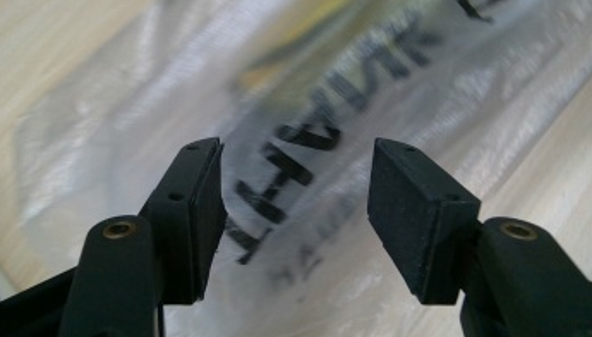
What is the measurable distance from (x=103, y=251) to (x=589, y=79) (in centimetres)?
26.4

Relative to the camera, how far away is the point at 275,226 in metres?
0.20

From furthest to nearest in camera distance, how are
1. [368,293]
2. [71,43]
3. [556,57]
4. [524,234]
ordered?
[71,43], [556,57], [368,293], [524,234]

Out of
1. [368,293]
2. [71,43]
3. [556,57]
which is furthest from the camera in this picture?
[71,43]

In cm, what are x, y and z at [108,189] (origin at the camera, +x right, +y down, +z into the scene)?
(-11.7, 1.3, 22.5)

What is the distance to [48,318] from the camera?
0.211 ft

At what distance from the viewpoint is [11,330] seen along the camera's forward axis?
61 mm

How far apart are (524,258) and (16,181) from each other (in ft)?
0.91

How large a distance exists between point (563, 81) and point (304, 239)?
173mm

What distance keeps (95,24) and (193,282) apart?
10.46 inches

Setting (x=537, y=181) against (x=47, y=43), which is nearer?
(x=537, y=181)

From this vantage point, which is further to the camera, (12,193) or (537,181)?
(12,193)

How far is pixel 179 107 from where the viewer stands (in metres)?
0.23

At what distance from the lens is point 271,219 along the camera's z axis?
0.20 m

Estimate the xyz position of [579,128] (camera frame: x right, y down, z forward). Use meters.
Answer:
(0.155, -0.022, 0.214)

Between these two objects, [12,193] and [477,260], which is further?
[12,193]

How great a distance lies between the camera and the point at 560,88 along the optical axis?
0.22m

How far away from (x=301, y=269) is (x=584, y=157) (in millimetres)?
163

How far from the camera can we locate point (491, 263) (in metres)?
0.07

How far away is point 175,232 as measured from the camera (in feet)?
0.25

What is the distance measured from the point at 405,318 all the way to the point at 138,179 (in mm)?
172

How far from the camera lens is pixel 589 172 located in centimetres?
20.6

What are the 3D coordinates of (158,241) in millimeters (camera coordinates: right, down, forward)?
(-29, 16, 78)
